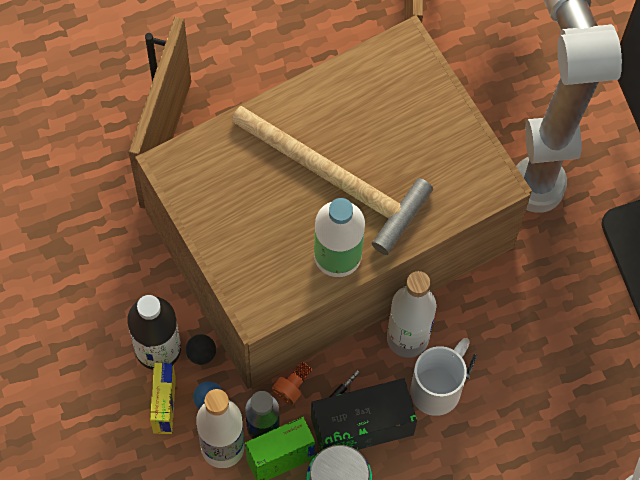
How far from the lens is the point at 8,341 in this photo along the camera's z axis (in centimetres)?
258.6

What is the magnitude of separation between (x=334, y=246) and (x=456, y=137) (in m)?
0.285

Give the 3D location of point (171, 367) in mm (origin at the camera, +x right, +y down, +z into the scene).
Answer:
(-202, 174, 2503)

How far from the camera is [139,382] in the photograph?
101.09 inches

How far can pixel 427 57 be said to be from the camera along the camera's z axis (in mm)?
2530

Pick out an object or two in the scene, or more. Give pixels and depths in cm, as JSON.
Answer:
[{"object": "hammer", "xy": [343, 179], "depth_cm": 243.6}, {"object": "box", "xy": [280, 450], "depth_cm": 243.6}]

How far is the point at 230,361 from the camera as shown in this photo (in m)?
2.581

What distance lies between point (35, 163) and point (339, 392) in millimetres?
564

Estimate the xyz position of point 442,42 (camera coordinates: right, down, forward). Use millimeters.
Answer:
(184, -297, 2766)

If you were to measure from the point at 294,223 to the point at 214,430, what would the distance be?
0.294 meters

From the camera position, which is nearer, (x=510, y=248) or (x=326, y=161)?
(x=326, y=161)

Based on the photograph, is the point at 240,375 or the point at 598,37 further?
the point at 240,375

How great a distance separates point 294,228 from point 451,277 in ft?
0.946

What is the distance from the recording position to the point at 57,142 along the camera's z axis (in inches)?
106.19

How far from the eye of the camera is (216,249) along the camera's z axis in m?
2.424

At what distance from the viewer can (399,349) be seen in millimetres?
2563

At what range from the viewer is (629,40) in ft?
8.361

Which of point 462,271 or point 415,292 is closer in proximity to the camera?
point 415,292
